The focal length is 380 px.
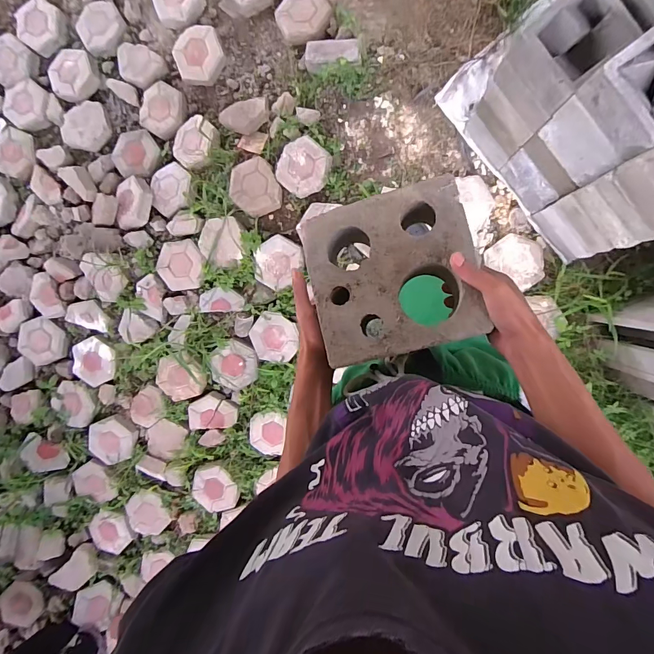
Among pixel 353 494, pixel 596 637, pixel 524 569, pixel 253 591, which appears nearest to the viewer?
pixel 596 637

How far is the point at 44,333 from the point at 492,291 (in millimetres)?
1776

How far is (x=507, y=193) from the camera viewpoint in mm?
1337

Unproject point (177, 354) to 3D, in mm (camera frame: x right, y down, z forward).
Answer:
(-582, 107, 1472)

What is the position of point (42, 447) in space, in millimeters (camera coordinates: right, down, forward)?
(-1170, 497, 1557)

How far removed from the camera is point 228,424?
5.058 ft

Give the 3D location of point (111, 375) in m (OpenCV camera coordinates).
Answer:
(-0.879, 0.198, 1.548)

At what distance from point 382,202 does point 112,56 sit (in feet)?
5.68

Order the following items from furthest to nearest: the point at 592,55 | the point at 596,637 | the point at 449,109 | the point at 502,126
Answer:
the point at 449,109, the point at 502,126, the point at 592,55, the point at 596,637

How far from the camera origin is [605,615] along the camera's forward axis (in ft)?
0.56

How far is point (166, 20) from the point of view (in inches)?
57.88

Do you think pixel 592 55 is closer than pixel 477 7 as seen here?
Yes

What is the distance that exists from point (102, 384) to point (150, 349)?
30.3 centimetres

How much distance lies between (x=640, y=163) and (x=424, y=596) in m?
1.00

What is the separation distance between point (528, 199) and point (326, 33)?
0.96 m

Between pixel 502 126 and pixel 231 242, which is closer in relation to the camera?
pixel 502 126

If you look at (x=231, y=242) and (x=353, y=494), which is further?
(x=231, y=242)

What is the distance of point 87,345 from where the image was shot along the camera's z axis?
1.56m

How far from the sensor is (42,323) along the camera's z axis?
1.56 meters

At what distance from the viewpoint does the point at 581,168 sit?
0.99m

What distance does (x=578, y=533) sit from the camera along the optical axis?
21.1cm

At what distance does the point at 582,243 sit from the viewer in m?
1.18

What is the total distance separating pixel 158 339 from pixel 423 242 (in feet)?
4.36
